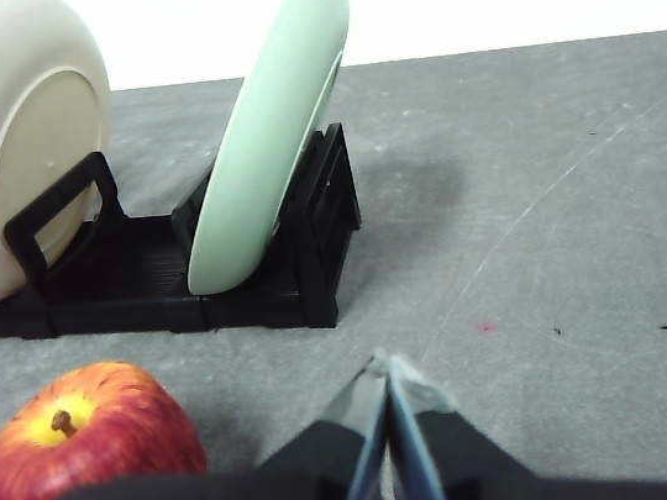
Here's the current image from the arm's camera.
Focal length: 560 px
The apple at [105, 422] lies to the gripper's left.
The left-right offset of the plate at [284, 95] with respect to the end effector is 4.3cm left.
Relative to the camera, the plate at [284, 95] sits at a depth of 23.2cm.
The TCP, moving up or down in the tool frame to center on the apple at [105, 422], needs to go 5.1cm down.
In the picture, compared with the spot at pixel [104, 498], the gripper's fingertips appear higher.
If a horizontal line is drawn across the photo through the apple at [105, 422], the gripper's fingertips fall above it.
